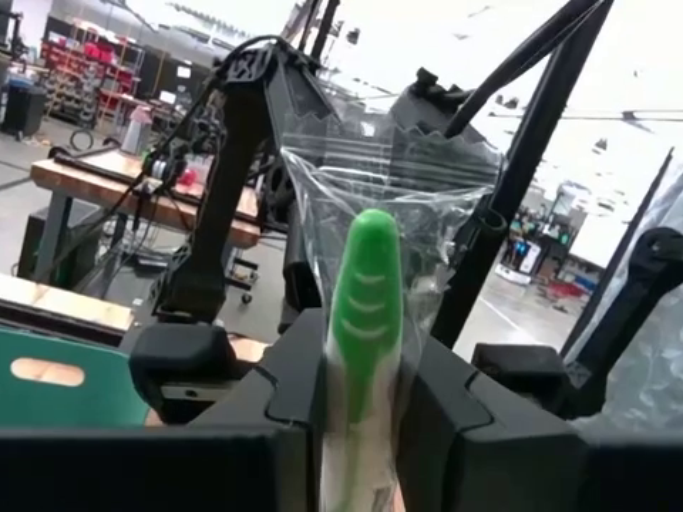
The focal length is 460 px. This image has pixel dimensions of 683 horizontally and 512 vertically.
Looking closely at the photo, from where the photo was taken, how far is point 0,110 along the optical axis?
4533 mm

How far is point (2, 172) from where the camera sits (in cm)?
370.8

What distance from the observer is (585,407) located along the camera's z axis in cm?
76.7

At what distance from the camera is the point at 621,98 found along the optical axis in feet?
14.658

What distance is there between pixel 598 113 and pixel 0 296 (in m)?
5.406

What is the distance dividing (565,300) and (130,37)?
531.8cm

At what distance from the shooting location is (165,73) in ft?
15.354

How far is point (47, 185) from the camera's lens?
4.730ft

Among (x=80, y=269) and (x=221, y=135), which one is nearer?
(x=221, y=135)

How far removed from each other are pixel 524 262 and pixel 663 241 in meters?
4.537

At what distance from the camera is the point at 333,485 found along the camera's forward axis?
0.087m

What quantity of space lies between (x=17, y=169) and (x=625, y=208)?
5.869m

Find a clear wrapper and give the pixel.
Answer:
(364, 285)

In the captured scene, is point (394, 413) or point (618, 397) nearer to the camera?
point (394, 413)

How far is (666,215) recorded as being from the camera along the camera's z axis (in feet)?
7.271

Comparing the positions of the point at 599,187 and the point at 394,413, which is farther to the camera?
the point at 599,187

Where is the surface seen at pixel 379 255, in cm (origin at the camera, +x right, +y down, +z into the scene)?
(0.6, 0.0, 7.2)

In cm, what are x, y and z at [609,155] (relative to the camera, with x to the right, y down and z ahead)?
(265.8, -99.9, 477.0)
